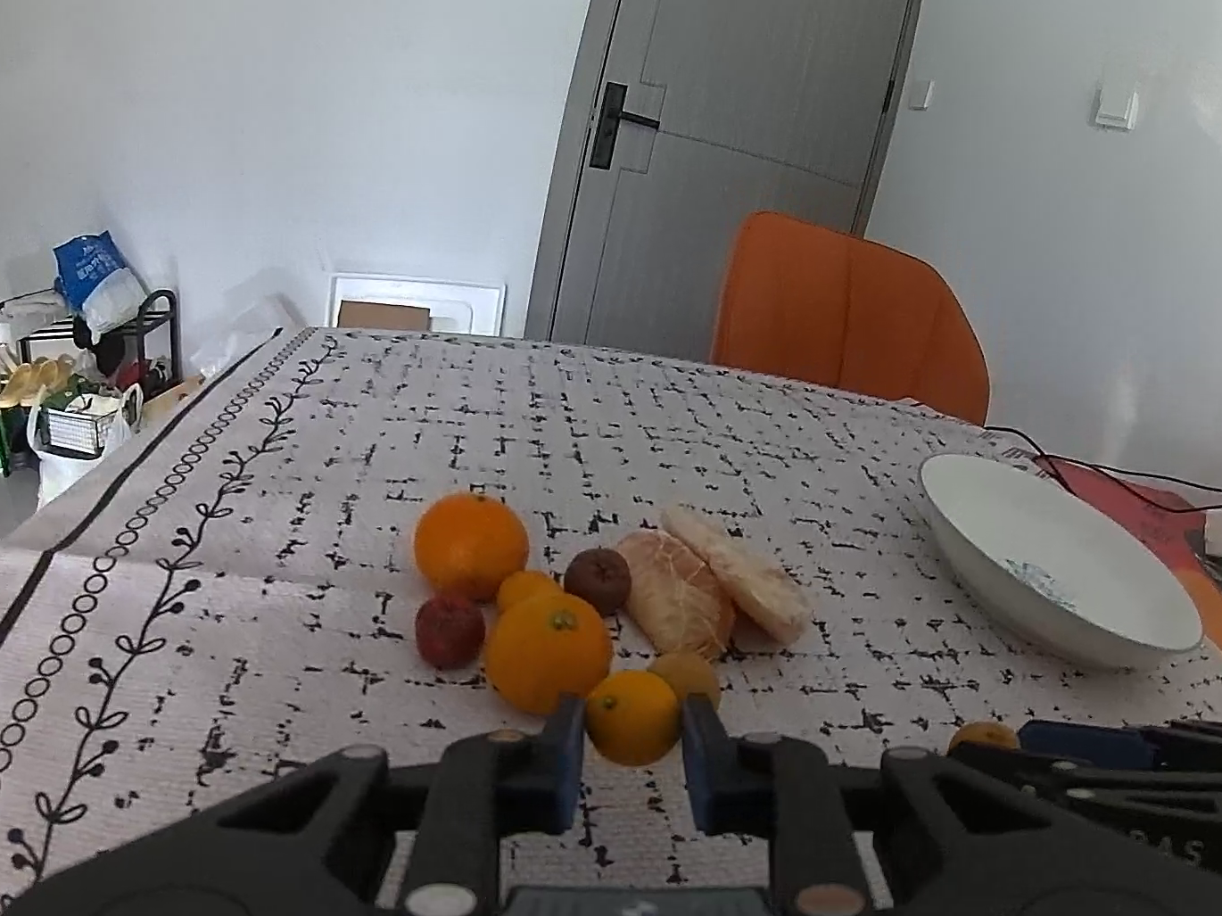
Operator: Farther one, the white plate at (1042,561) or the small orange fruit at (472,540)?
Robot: white plate
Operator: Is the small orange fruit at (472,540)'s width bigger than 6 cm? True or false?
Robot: False
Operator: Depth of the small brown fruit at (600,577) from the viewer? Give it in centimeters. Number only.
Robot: 24.7
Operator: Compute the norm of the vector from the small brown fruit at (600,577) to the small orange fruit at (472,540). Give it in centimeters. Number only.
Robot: 4.9
